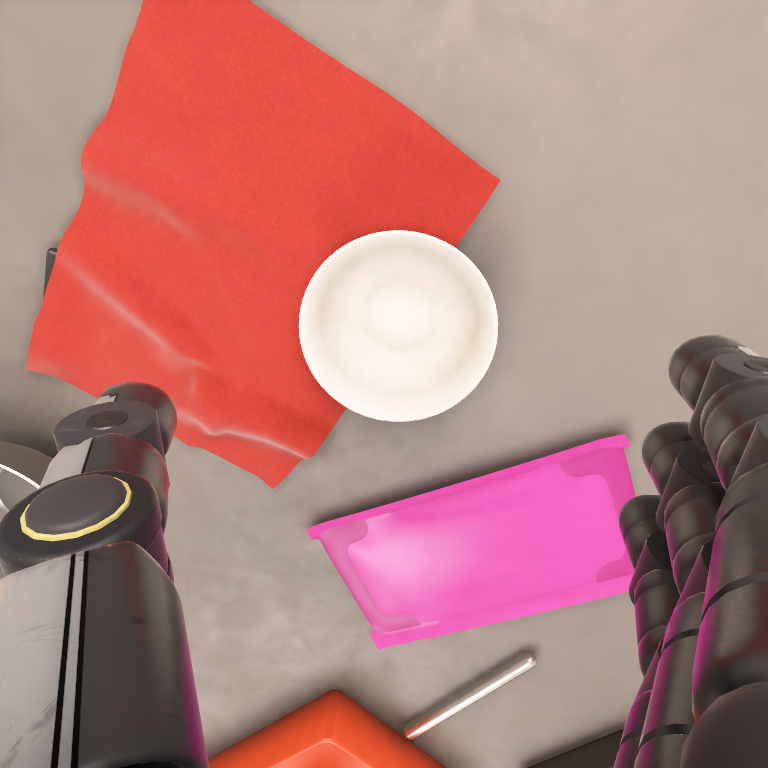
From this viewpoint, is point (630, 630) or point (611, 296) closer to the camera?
point (611, 296)

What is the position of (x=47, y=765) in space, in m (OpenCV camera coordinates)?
(-0.039, 0.045, 0.054)

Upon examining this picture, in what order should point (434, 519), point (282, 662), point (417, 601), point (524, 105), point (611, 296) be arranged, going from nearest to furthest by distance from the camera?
point (524, 105) → point (611, 296) → point (434, 519) → point (417, 601) → point (282, 662)

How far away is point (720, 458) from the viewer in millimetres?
96

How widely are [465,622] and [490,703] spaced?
134 millimetres

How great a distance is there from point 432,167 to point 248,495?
0.942ft

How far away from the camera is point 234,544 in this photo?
0.409m

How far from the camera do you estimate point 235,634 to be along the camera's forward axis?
458 mm

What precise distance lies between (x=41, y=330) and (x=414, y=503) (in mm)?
300

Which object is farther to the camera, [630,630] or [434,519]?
[630,630]

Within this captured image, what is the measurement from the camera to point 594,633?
429 millimetres

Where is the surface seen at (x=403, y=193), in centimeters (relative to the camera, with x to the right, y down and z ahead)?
(1.2, -11.7, 28.2)

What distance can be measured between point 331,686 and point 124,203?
48.5 centimetres

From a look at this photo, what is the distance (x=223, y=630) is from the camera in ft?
1.497

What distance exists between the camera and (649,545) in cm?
14.1

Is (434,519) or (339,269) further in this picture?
(434,519)

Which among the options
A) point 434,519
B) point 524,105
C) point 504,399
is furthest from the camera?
point 434,519

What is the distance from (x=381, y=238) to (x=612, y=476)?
0.254 m

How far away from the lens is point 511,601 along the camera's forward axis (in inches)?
16.06

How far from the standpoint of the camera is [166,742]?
61mm

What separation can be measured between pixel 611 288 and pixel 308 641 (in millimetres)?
419

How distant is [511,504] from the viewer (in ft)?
1.186

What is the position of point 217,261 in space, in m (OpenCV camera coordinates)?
(-0.110, -0.081, 0.304)
